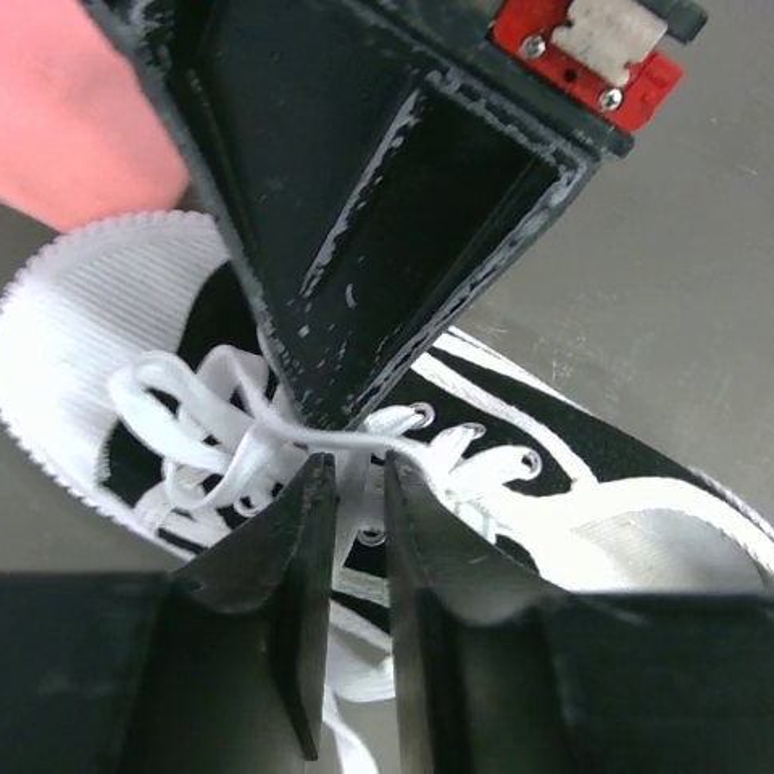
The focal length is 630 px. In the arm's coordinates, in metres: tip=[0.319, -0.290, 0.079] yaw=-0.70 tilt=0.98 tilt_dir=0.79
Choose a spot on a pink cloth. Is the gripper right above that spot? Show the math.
Pink cloth: pixel (10, 92)
Spot straight below the gripper: (357, 469)
Offset right in the picture ≈ -0.101 m
Offset up in the picture ≈ 0.110 m
Picture right, in the arm's axes = (cos(yaw), sin(yaw)) = (cos(-0.70), sin(-0.70)) = (0.765, -0.644)
Picture up, in the arm's axes = (-sin(yaw), cos(yaw)) = (0.644, 0.765)
Move = offset right × picture right + offset up × picture up = -0.101 × (0.765, -0.644) + 0.110 × (0.644, 0.765) = (-0.006, 0.149) m
New position = tip + move = (0.319, -0.290) + (-0.006, 0.149) = (0.313, -0.141) m
Length of the move = √((-0.006)² + 0.149²) = 0.149 m
Lined up (within 0.02 m)? 0.149 ≥ 0.02, so no
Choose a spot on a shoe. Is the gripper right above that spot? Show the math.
Shoe: pixel (153, 411)
Spot straight below the gripper: (357, 469)
Offset right in the picture ≈ -0.048 m
Offset up in the picture ≈ 0.013 m
Picture right, in the arm's axes = (cos(yaw), sin(yaw)) = (cos(-0.70), sin(-0.70)) = (0.765, -0.644)
Picture up, in the arm's axes = (-sin(yaw), cos(yaw)) = (0.644, 0.765)
Move = offset right × picture right + offset up × picture up = -0.048 × (0.765, -0.644) + 0.013 × (0.644, 0.765) = (-0.028, 0.041) m
New position = tip + move = (0.319, -0.290) + (-0.028, 0.041) = (0.291, -0.249) m
Length of the move = √((-0.028)² + 0.041²) = 0.050 m
Lined up (within 0.02 m)? 0.050 ≥ 0.02, so no
